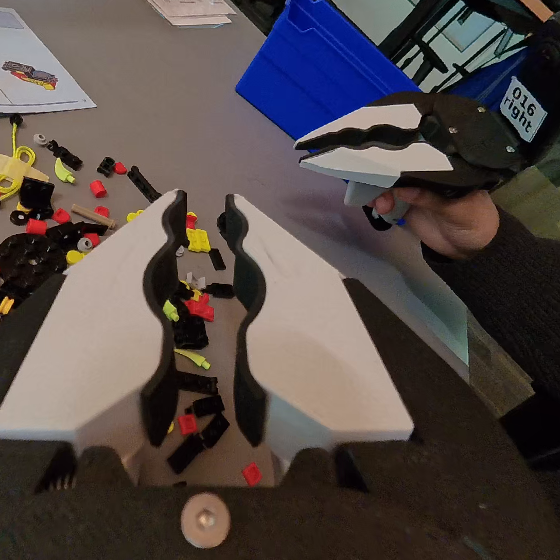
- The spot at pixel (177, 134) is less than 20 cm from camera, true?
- No
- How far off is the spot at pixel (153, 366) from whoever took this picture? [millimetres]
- 73 mm
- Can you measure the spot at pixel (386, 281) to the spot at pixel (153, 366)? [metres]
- 0.381 m
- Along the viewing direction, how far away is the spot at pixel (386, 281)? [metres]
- 0.433 m
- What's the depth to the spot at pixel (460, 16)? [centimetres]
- 275.6 cm
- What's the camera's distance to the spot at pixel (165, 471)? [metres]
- 0.182 m
